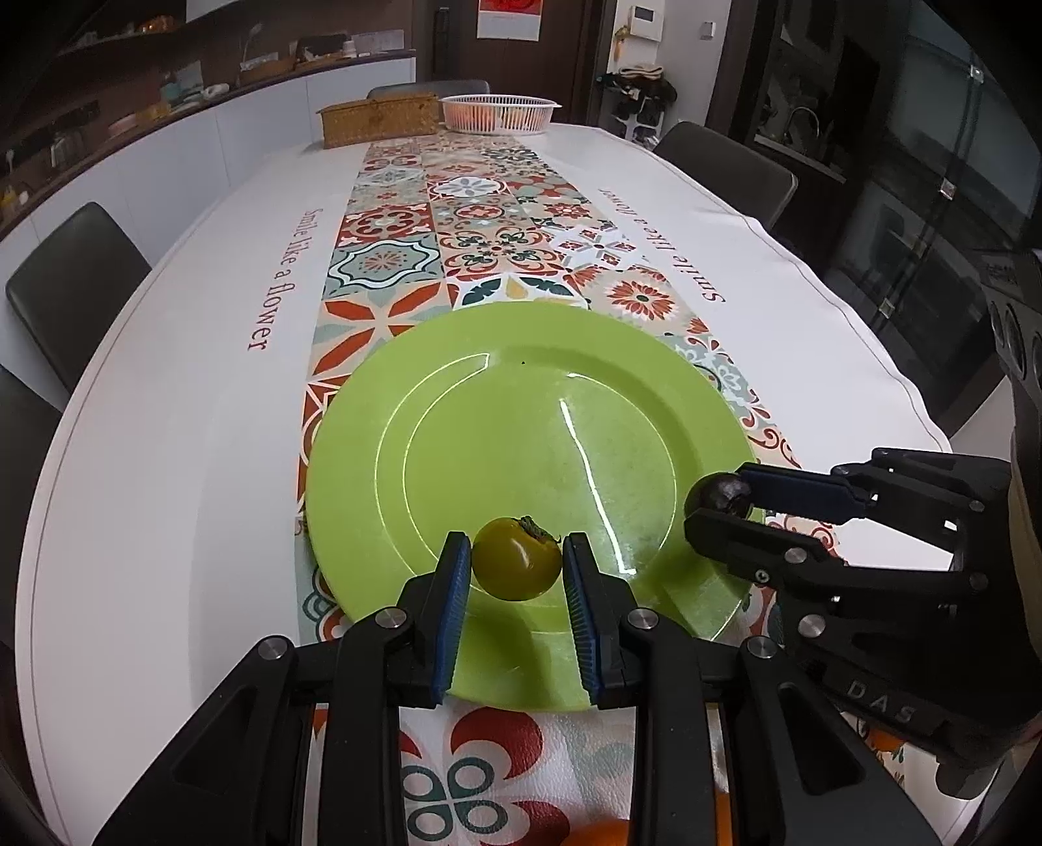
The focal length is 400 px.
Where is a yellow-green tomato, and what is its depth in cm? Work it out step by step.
Pixel: (516, 567)
Edge pixels: (514, 518), (519, 602)
Size in pixels = sqrt((519 - 514)^2 + (602 - 518)^2) = 84 px
Real size: about 2.6 cm
Distance = focal length * real size / size in pixels = 400 * 2.6 / 84 = 12.4 cm
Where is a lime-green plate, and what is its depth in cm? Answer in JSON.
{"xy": [522, 418], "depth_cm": 20.9}
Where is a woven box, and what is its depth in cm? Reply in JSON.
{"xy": [377, 120], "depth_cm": 60.0}
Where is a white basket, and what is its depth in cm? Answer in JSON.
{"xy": [499, 110], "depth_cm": 63.0}
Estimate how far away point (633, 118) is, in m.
1.434
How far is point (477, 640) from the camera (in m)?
0.136
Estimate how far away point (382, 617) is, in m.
0.079
